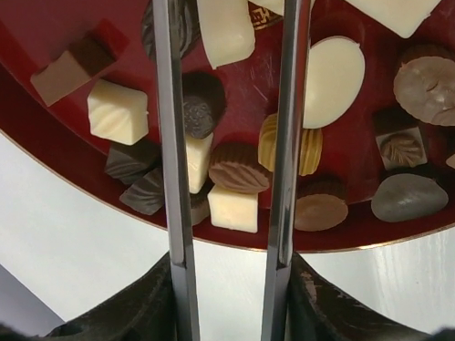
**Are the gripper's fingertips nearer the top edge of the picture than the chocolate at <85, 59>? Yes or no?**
No

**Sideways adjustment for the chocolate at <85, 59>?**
65 millimetres left

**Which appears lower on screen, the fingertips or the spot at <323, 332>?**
The spot at <323, 332>

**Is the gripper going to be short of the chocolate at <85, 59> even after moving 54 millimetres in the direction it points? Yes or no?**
Yes

